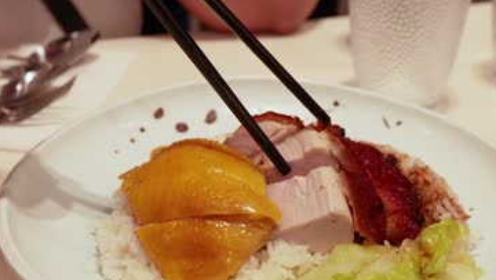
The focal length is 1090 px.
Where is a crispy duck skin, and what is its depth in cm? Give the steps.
Pixel: (378, 192)
Edges: (335, 126), (405, 237)
Size in pixels = √((405 - 335)² + (237 - 126)²) = 131 px
Physical size ≈ 6.0 cm
Distance = focal length · physical size / size in pixels = 1090 · 6.0 / 131 = 49.9 cm
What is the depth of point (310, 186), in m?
0.488
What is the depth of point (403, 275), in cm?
44.8
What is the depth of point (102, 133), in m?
0.584
